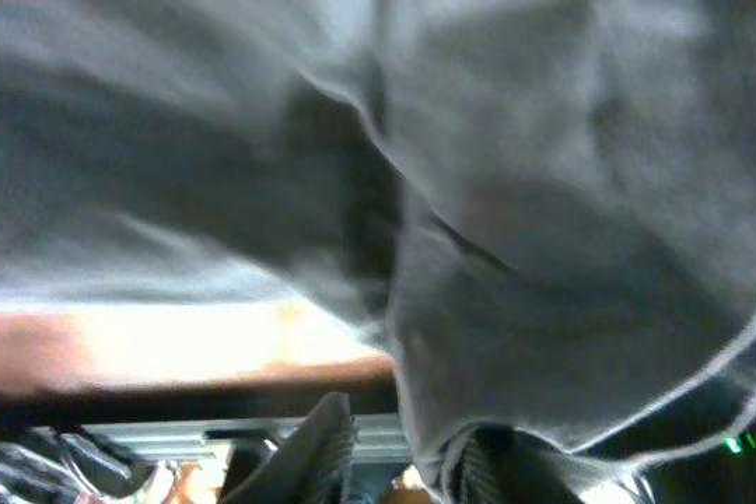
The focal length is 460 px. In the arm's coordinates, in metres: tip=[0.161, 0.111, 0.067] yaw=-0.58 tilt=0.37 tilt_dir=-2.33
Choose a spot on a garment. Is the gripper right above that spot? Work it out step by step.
Garment: at (590, 210)
Going straight down, the gripper lands at: (419, 188)
Gap right in the image ≈ 0.052 m
Gap up in the image ≈ 0.002 m
Image right, in the arm's axes = (cos(yaw), sin(yaw)) = (cos(-0.58), sin(-0.58)) = (0.836, -0.548)
Image up, in the arm's axes = (-sin(yaw), cos(yaw)) = (0.548, 0.836)
Move = gap right * image right + gap up * image up = 0.052 * (0.836, -0.548) + 0.002 * (0.548, 0.836) = (0.045, -0.027) m
New position = tip + move = (0.161, 0.111) + (0.045, -0.027) = (0.206, 0.084) m
Length of the move = sqrt(0.045^2 + (-0.027)^2) = 0.052 m
Lined up (within 0.02 m)? 0.052 >= 0.02, so no
